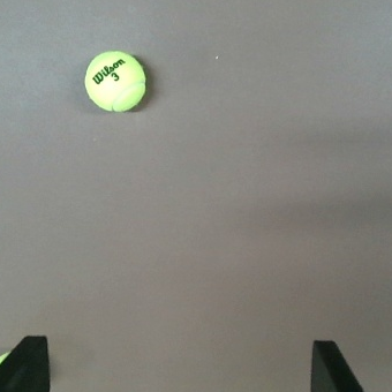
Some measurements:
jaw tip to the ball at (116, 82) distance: 15.4 inches
